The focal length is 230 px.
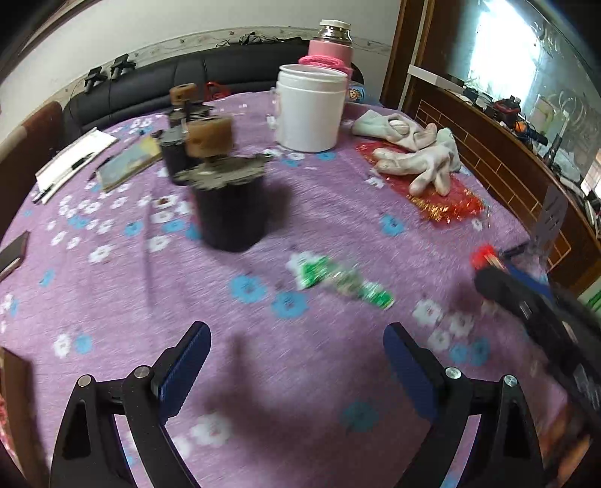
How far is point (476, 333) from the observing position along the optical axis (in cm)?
14.8

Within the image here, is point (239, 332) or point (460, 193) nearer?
point (239, 332)

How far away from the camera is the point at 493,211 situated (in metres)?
0.24

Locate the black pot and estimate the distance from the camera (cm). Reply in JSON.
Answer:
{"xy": [231, 210], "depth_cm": 14.8}

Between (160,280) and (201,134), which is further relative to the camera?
(160,280)

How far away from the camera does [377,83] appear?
120.0 cm

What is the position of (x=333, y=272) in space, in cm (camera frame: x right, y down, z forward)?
(2.7, 1.0, 17.1)

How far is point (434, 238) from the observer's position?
0.20 metres

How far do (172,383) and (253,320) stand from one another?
8.1cm

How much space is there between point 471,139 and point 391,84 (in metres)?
0.74

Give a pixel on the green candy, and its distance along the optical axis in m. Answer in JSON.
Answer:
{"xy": [340, 280], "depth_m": 0.169}

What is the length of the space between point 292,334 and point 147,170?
26.6 cm

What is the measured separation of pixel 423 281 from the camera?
0.17 meters

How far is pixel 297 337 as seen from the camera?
0.14 meters

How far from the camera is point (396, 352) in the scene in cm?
9.5

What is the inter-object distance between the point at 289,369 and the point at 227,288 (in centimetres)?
7.0

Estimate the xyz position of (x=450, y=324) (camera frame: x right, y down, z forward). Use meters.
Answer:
(0.125, 0.054, 0.153)

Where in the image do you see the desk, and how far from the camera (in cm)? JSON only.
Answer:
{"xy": [113, 300], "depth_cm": 13.8}

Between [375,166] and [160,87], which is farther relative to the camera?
[160,87]

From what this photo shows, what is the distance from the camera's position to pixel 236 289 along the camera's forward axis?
15.7 cm
